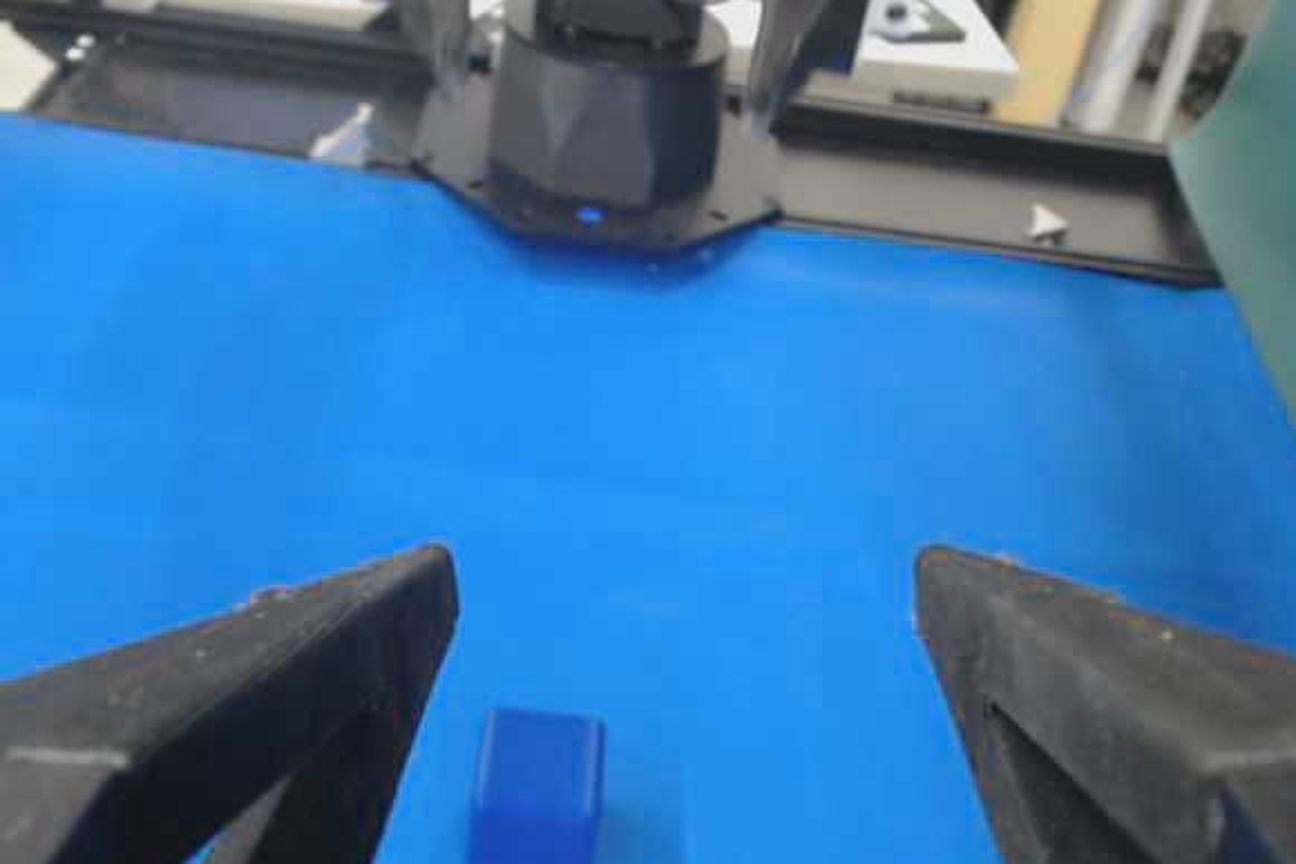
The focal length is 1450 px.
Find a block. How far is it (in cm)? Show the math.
Location: (537, 793)
Opposite edges: (475, 794), (602, 808)
Span in pixels = √((602 - 475)² + (808 - 794)²) = 128 px
Actual span ≈ 3.7 cm
Distance = focal length · actual span / span in pixels = 1450 · 3.7 / 128 = 41.9 cm
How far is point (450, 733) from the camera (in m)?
0.49
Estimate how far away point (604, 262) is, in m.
0.75
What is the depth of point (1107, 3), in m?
2.65
